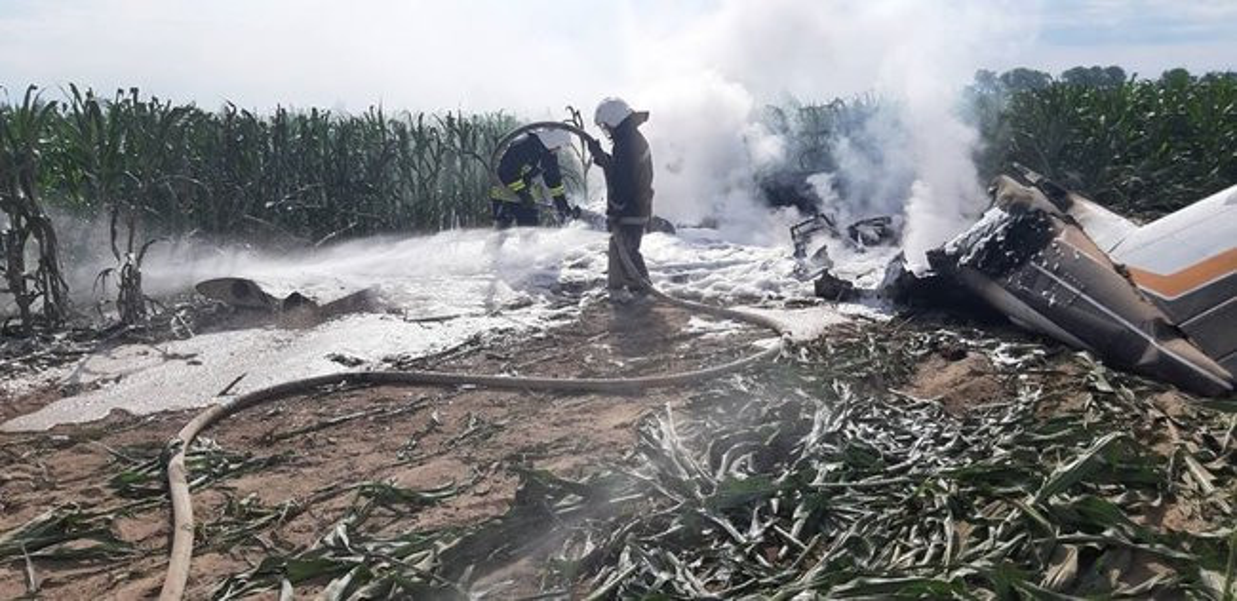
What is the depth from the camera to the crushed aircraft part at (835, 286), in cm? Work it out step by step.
Opposite edges: (813, 280), (854, 298)
True size parallel to the image plane ≈ 39.3 cm
Size in pixels = √((854 − 813)² + (298 − 280)²) = 45 px
Focal length ≈ 960 px
Depth = focal length × true size ÷ size in pixels = 960 × 39.3 ÷ 45 = 838.4 cm
